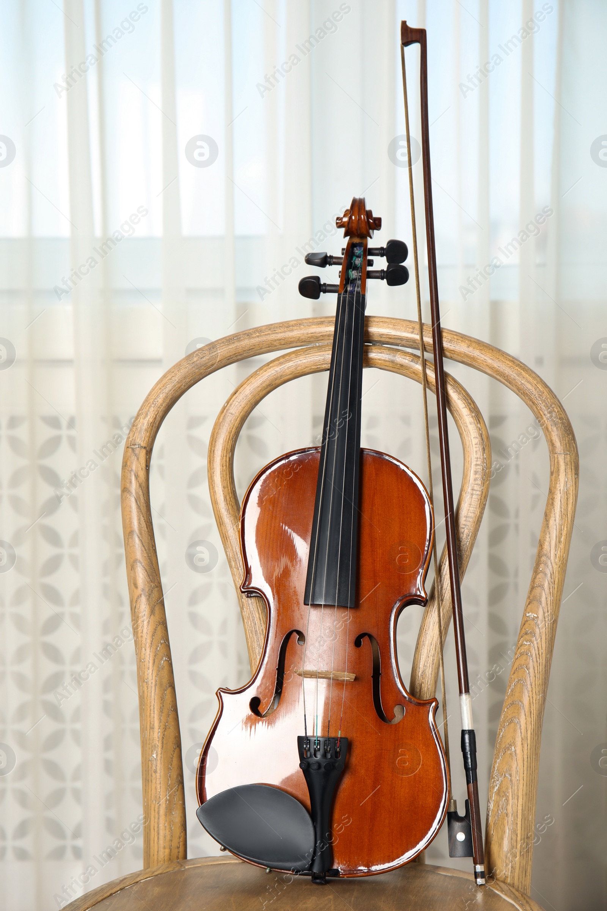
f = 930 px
the violin real-world length: 59.1 cm.
depth at the violin: 81.5 cm.
max dimension of the violin bridge: 5.1 cm.
the violin neck depth (from camera): 84.0 cm.
3D distance between the curved chair frame at (x=535, y=613) and the violin neck at (x=339, y=460): 21.9 cm.
the violin bow camera range: 78.1 cm.
the violin neck longest dimension: 32.3 cm.
